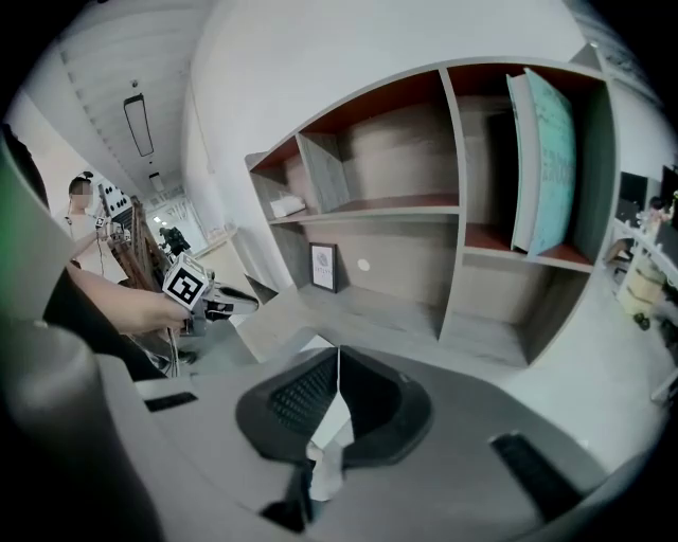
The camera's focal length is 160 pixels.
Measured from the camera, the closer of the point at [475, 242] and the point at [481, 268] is the point at [475, 242].
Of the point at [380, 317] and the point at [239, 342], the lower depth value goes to the point at [380, 317].
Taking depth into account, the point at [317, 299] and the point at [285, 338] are 0.21m apart.
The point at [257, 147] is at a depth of 0.58m.
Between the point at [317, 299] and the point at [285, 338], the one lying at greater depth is the point at [317, 299].
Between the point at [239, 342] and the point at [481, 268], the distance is 1.56m.
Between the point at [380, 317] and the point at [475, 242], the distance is 0.36m.
